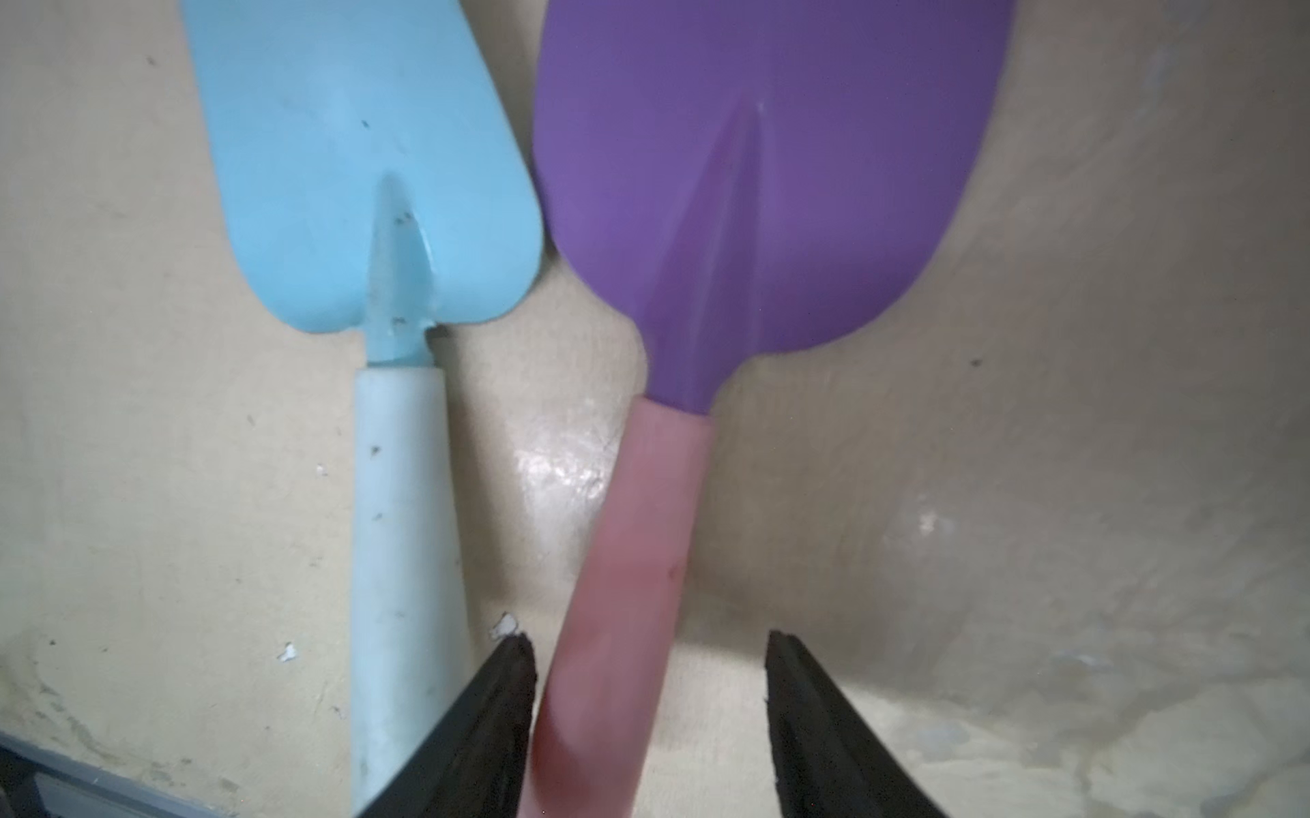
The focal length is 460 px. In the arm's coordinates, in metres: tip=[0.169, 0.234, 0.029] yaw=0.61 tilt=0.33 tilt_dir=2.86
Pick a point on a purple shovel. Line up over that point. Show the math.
Purple shovel: at (744, 213)
Going straight down, the gripper lands at: (649, 667)
Gap right in the picture ≈ 0.015 m
Gap up in the picture ≈ 0.084 m
Picture right, in the arm's axes = (cos(yaw), sin(yaw)) = (cos(0.61), sin(0.61)) = (0.820, 0.573)
Picture up, in the arm's axes = (-sin(yaw), cos(yaw)) = (-0.573, 0.820)
Move = gap right × picture right + gap up × picture up = 0.015 × (0.820, 0.573) + 0.084 × (-0.573, 0.820) = (-0.036, 0.077) m
Target = tip + move = (0.169, 0.234) + (-0.036, 0.077) = (0.133, 0.311) m
Distance to move = √((-0.036)² + 0.077²) = 0.085 m
Already lined up (within 0.02 m)? 0.085 ≥ 0.02, so no
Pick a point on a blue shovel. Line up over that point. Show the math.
Blue shovel: at (353, 176)
Going straight down, the gripper lands at: (649, 667)
Gap right in the picture ≈ -0.068 m
Gap up in the picture ≈ 0.093 m
Picture right, in the arm's axes = (cos(yaw), sin(yaw)) = (cos(0.61), sin(0.61)) = (0.820, 0.573)
Picture up, in the arm's axes = (-sin(yaw), cos(yaw)) = (-0.573, 0.820)
Move = gap right × picture right + gap up × picture up = -0.068 × (0.820, 0.573) + 0.093 × (-0.573, 0.820) = (-0.109, 0.037) m
Target = tip + move = (0.169, 0.234) + (-0.109, 0.037) = (0.060, 0.271) m
Distance to move = √((-0.109)² + 0.037²) = 0.115 m
Already lined up (within 0.02 m)? 0.115 ≥ 0.02, so no
